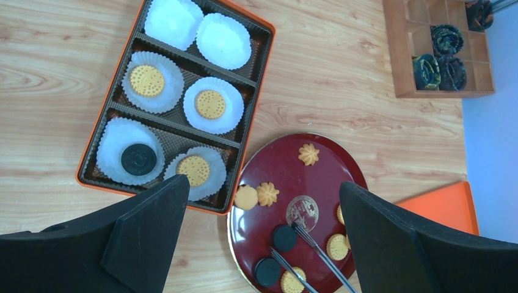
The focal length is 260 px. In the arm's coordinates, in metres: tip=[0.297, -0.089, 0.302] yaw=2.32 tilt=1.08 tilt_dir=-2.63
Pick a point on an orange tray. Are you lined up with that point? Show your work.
Orange tray: at (260, 72)
Spot straight below the gripper: (186, 186)
Error right in the picture ≈ 0.096 m
Error up in the picture ≈ 0.187 m
Picture right, in the arm's axes = (cos(yaw), sin(yaw)) = (cos(2.32), sin(2.32)) = (-0.681, 0.732)
Picture up, in the arm's axes = (-sin(yaw), cos(yaw)) = (-0.732, -0.681)
Move = error right × picture right + error up × picture up = 0.096 × (-0.681, 0.732) + 0.187 × (-0.732, -0.681) = (-0.202, -0.057) m
Target = tip + move = (0.297, -0.089) + (-0.202, -0.057) = (0.095, -0.146) m
Distance to move = √((-0.202)² + (-0.057)²) = 0.210 m
Lined up (within 0.02 m)? 0.210 ≥ 0.02, so no
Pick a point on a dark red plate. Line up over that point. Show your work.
Dark red plate: at (324, 177)
Spot straight below the gripper: (186, 186)
Error right in the picture ≈ 0.259 m
Error up in the picture ≈ 0.024 m
Picture right, in the arm's axes = (cos(yaw), sin(yaw)) = (cos(2.32), sin(2.32)) = (-0.681, 0.732)
Picture up, in the arm's axes = (-sin(yaw), cos(yaw)) = (-0.732, -0.681)
Move = error right × picture right + error up × picture up = 0.259 × (-0.681, 0.732) + 0.024 × (-0.732, -0.681) = (-0.194, 0.173) m
Target = tip + move = (0.297, -0.089) + (-0.194, 0.173) = (0.103, 0.084) m
Distance to move = √((-0.194)² + 0.173²) = 0.260 m
Lined up before the move (within 0.02 m)? 0.260 ≥ 0.02, so no
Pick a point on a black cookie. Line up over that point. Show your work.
Black cookie: at (284, 237)
Spot straight below the gripper: (186, 186)
Error right in the picture ≈ 0.169 m
Error up in the picture ≈ -0.084 m
Picture right, in the arm's axes = (cos(yaw), sin(yaw)) = (cos(2.32), sin(2.32)) = (-0.681, 0.732)
Picture up, in the arm's axes = (-sin(yaw), cos(yaw)) = (-0.732, -0.681)
Move = error right × picture right + error up × picture up = 0.169 × (-0.681, 0.732) + (-0.084) × (-0.732, -0.681) = (-0.054, 0.181) m
Target = tip + move = (0.297, -0.089) + (-0.054, 0.181) = (0.243, 0.092) m
Distance to move = √((-0.054)² + 0.181²) = 0.189 m
Lined up before the move (within 0.02 m)? 0.189 ≥ 0.02, so no
